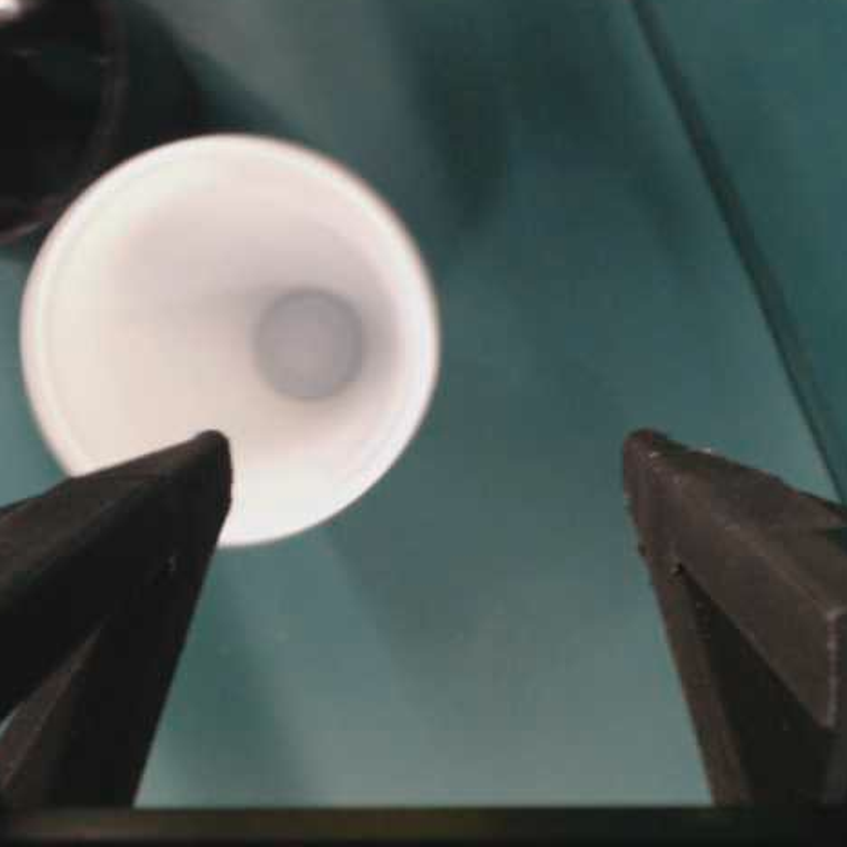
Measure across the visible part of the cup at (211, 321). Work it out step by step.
Actual span: about 8.6 cm
Endpoints: (46, 244), (421, 420)
Span in the image = sqrt((421 - 46)^2 + (420 - 244)^2) = 414 px
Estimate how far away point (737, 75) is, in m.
0.29
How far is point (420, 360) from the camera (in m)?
0.23
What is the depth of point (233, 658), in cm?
30.3
